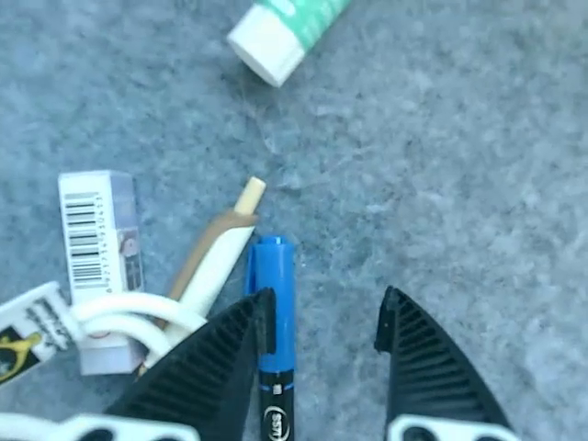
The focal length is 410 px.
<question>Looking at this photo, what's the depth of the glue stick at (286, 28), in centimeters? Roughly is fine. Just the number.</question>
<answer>11</answer>
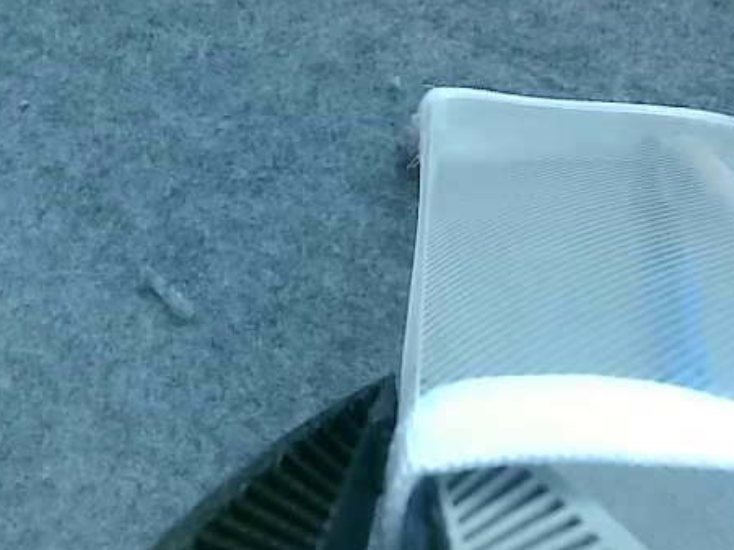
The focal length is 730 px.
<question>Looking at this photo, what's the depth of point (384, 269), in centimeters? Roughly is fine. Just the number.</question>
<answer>29</answer>
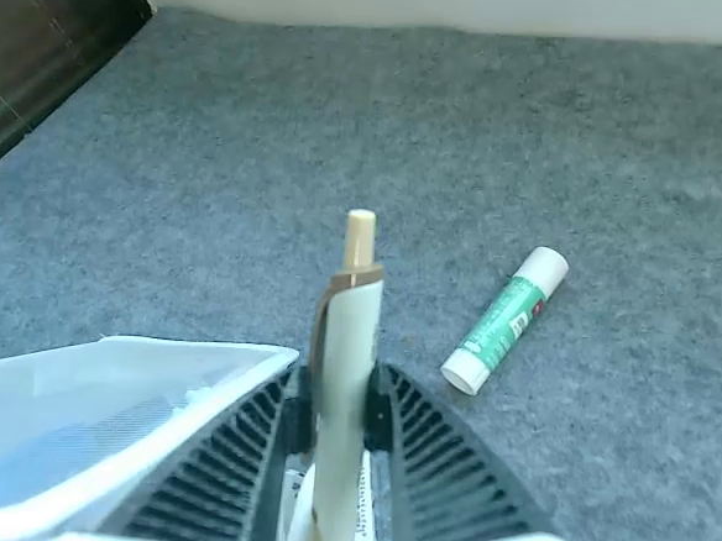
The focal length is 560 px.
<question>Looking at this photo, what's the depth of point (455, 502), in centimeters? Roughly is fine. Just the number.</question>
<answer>9</answer>
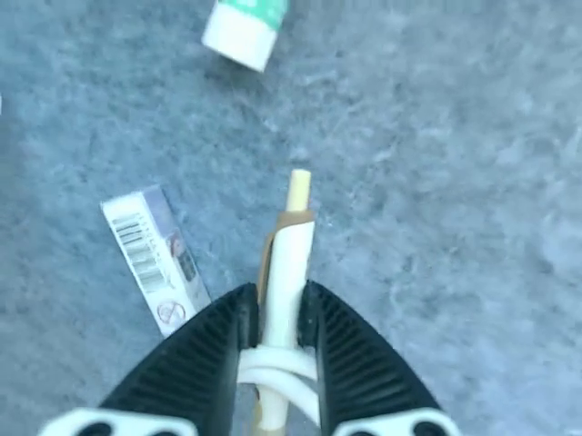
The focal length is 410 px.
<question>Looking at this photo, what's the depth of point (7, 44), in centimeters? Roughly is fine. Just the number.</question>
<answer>14</answer>
